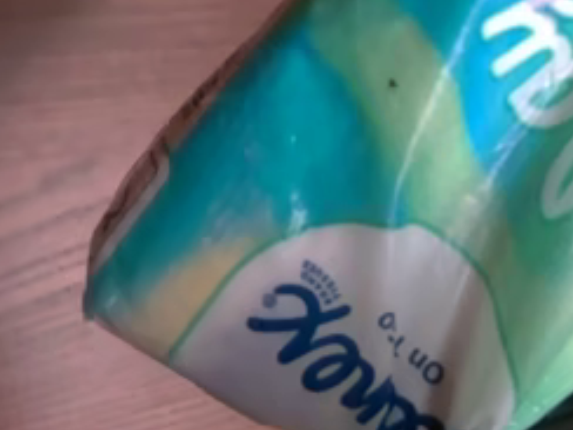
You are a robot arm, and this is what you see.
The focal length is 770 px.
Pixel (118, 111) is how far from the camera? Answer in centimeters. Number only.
29.5
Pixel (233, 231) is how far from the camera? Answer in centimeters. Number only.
7.2
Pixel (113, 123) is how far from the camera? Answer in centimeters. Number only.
29.7
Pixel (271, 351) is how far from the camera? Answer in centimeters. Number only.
7.4
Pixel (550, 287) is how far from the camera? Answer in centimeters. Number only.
7.1
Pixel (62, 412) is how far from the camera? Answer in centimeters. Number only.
35.7
